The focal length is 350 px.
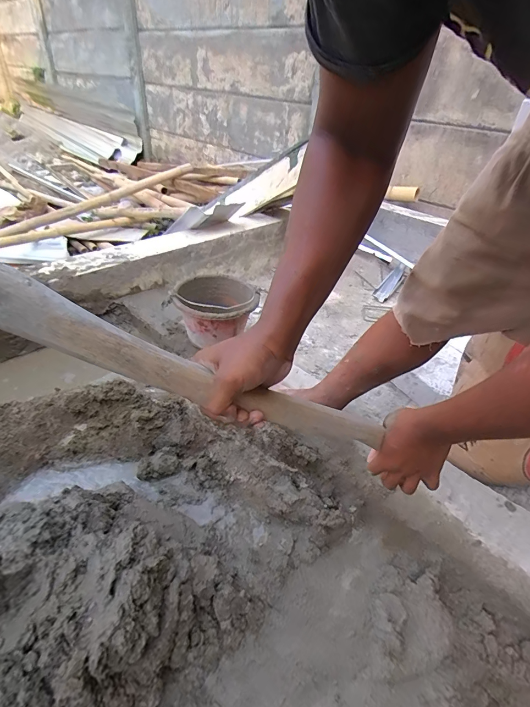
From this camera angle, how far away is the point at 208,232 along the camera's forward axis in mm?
1479

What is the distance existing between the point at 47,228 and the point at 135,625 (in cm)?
255.6

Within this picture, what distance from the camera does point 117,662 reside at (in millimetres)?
451

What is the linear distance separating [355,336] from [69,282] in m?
1.03

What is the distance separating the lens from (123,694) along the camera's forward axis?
18.34 inches

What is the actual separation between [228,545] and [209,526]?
53 millimetres

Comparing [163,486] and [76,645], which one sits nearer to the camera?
[76,645]

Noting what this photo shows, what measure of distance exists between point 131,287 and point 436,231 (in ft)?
5.32

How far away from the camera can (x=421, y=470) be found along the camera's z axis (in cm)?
45.8

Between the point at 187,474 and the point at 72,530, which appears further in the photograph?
the point at 187,474

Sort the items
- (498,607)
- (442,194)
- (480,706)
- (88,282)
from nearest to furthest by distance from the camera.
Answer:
(480,706) → (498,607) → (88,282) → (442,194)

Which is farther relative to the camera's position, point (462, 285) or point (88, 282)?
point (88, 282)

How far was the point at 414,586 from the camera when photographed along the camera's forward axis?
25.62 inches

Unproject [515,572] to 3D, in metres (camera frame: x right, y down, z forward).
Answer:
(0.449, 0.392, 0.620)

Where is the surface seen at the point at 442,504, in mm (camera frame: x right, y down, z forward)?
(361, 307, 706)

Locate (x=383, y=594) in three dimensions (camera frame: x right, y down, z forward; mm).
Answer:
(215, 436, 629)

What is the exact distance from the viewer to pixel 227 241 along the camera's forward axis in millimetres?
1526

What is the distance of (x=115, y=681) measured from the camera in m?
0.47

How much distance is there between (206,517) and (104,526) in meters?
0.22

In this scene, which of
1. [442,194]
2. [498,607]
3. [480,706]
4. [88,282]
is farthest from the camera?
[442,194]

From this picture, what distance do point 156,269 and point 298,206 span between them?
103.6 centimetres

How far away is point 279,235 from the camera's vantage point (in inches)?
68.68

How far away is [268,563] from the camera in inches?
27.05
